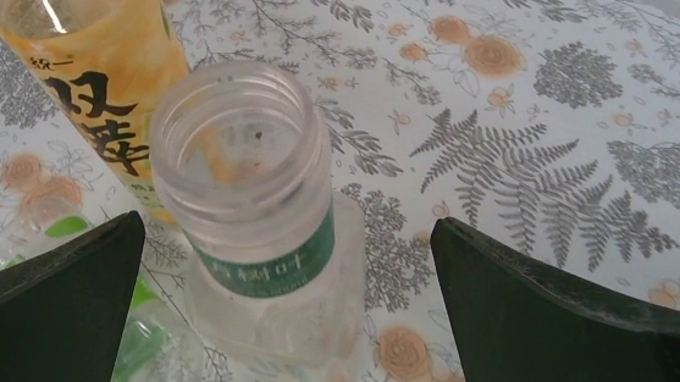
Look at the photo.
**Which way along the image's horizontal axis does the green label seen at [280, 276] need to go to meet the slim bottle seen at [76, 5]? Reply with left or right.**
Left

**For the green label to reach the slim bottle, which vertical direction in the image does it need to move?**
Up

